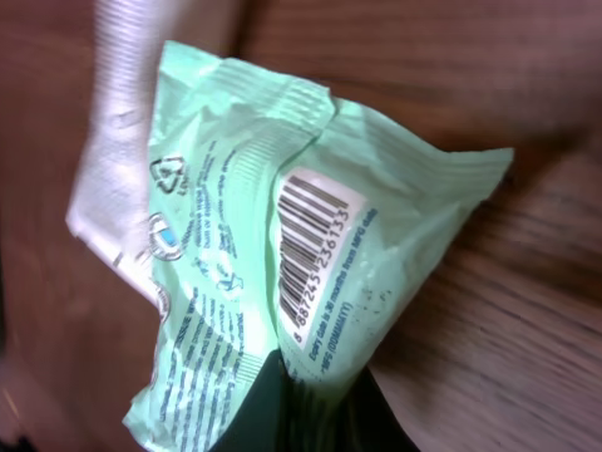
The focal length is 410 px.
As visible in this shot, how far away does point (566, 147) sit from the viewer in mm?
100

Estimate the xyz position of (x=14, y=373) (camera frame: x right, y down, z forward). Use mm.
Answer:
(-269, 138, 390)

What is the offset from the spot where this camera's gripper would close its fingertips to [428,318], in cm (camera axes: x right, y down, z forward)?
(3.7, -0.5, 3.4)

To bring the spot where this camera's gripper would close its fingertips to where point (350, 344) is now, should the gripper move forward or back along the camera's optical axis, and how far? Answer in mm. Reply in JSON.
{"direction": "back", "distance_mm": 24}

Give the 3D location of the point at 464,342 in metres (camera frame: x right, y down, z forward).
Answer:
(0.050, 0.036, 0.123)

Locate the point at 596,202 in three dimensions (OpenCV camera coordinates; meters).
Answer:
(0.073, -0.006, 0.097)

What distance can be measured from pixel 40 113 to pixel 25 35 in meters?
0.051

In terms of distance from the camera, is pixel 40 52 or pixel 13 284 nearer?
pixel 40 52

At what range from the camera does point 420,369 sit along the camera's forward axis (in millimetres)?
133

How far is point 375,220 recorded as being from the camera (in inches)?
2.81

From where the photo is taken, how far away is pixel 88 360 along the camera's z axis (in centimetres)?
28.5

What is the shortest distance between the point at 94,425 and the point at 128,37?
0.914 ft

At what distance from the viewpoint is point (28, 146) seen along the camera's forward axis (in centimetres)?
29.3

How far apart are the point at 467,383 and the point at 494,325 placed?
2.2 cm

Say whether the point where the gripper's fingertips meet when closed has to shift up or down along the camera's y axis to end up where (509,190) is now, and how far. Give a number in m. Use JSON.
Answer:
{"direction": "up", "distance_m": 0.044}

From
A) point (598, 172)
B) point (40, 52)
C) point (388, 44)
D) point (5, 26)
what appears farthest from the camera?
point (5, 26)

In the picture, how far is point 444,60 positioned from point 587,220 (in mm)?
58

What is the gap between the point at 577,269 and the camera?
0.335 feet

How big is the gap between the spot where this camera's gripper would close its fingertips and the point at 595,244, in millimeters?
77

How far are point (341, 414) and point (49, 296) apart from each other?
0.307m

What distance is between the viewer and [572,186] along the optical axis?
100mm

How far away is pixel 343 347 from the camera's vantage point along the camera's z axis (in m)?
0.071

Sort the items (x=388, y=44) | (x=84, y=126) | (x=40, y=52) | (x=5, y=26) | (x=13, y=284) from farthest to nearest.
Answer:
(x=13, y=284) > (x=5, y=26) > (x=40, y=52) > (x=84, y=126) > (x=388, y=44)

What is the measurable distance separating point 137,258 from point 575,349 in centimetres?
17.3

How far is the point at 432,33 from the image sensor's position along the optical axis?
116mm

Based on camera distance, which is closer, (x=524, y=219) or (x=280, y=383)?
(x=280, y=383)
